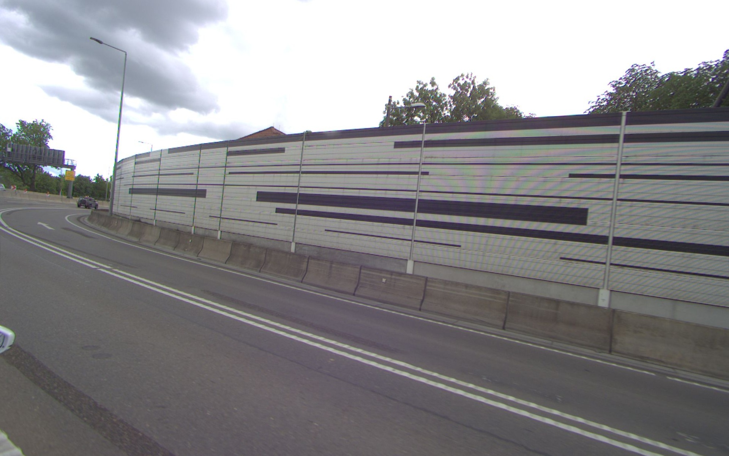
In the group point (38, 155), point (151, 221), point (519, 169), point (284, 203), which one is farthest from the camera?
point (38, 155)

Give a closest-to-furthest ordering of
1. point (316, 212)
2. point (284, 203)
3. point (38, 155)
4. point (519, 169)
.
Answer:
1. point (519, 169)
2. point (316, 212)
3. point (284, 203)
4. point (38, 155)

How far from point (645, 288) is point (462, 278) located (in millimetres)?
4156

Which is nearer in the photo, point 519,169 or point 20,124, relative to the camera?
point 519,169

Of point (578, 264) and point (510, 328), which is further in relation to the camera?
point (578, 264)

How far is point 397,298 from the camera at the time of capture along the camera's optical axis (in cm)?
980

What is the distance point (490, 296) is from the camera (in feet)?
28.7

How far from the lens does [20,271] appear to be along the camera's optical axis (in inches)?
291

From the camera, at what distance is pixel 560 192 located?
9305 mm

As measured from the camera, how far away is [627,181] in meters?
8.62

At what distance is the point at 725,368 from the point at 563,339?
2.53m

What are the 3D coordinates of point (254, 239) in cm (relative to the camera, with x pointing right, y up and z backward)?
(-466, -5, -1568)

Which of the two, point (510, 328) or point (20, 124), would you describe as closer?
point (510, 328)

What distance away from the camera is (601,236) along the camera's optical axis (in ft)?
29.0

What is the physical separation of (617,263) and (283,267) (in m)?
9.28

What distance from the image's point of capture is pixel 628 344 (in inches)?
288

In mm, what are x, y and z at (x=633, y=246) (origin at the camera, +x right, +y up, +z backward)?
(6080, -180, -8536)

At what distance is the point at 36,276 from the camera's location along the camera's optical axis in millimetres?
7272

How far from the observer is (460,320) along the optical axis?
8875 millimetres

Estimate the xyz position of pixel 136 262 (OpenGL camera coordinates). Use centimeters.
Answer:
(-685, -70, -1116)

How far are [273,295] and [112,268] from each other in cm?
423

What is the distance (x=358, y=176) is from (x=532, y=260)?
599cm

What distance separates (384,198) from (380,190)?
0.28 meters
